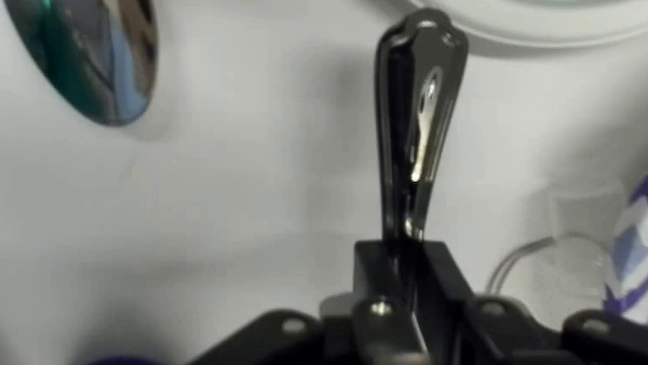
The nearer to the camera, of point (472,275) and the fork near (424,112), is the fork near (424,112).
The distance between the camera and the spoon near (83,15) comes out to 0.151 metres.
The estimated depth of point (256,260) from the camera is 0.211 metres.
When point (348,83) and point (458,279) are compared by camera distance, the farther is point (348,83).
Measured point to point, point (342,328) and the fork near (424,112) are 0.058 metres apart.
